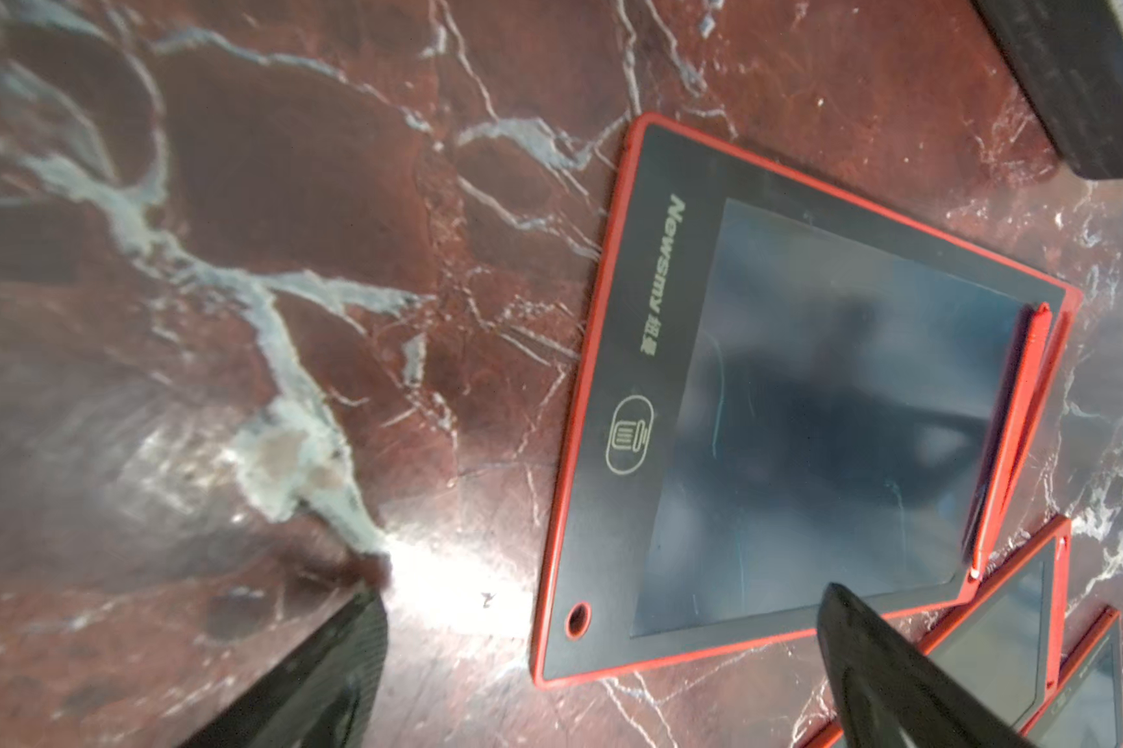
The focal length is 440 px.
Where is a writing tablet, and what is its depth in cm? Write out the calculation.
Position in the image: (816, 346)
Endpoints: (696, 657), (861, 199)
Apparent span = sqrt((861 - 696)^2 + (657 - 199)^2) = 487 px
Real span ≈ 14.5 cm
Depth = focal length * real span / apparent span = 440 * 14.5 / 487 = 13.1 cm
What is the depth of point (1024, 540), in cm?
23.1
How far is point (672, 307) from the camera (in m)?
0.113
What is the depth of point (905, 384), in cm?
15.7
